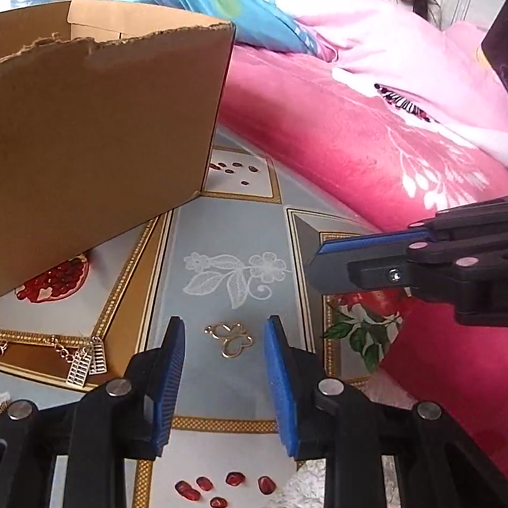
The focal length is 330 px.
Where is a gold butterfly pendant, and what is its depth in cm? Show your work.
Position in the image: (229, 341)
Opposite edges: (219, 322), (242, 352)
Size in pixels = sqrt((242 - 219)^2 + (352 - 322)^2) = 38 px
True size ≈ 1.8 cm
Distance from the camera = focal length * true size / size in pixels = 330 * 1.8 / 38 = 15.6 cm
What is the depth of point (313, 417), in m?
0.071
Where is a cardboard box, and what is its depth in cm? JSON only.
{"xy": [9, 162], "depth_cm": 10.2}
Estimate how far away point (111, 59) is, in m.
0.108
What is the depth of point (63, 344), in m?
0.129
